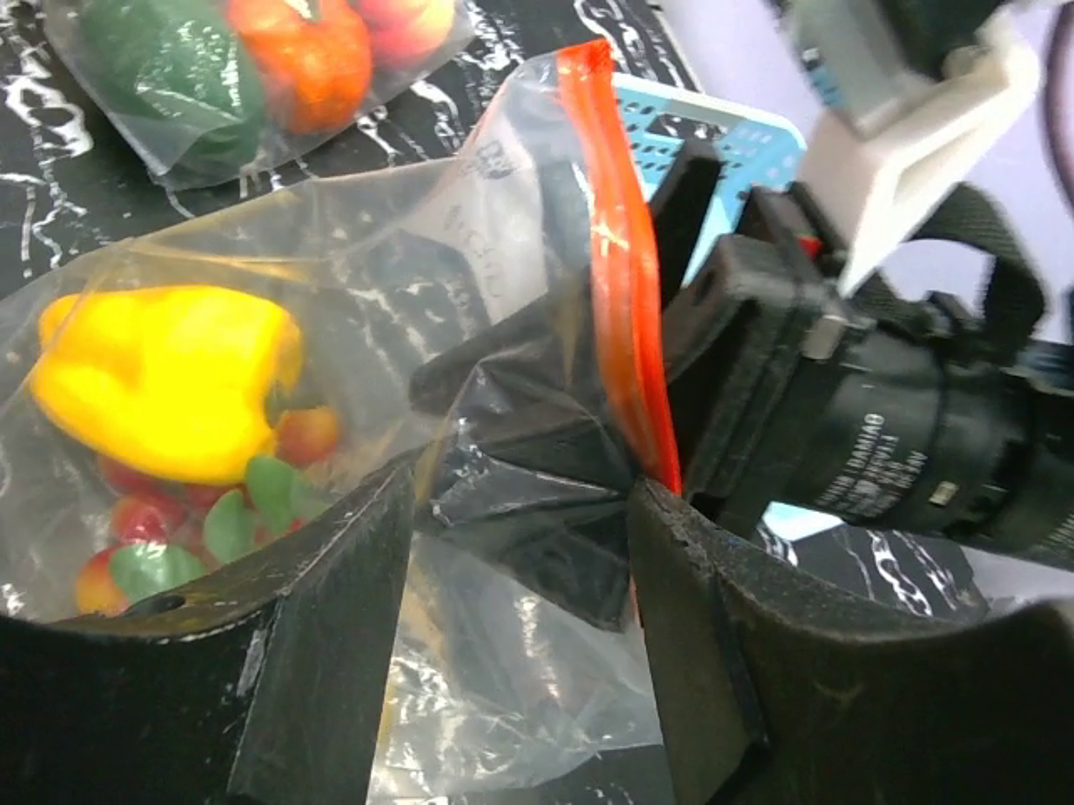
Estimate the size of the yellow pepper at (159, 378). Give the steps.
True size ~ 7.6 cm
Edge pixels: (40, 361), (267, 394)
Size in the image = sqrt((267 - 40)**2 + (394 - 361)**2) = 229 px
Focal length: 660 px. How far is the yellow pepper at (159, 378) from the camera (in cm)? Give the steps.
Depth = focal length * true size / size in the image = 660 * 7.6 / 229 = 21.9 cm
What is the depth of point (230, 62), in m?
0.28
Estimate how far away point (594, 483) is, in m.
0.15
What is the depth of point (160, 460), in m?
0.22
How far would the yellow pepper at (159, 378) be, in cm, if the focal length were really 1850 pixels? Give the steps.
Depth = focal length * true size / size in the image = 1850 * 7.6 / 229 = 61.4 cm
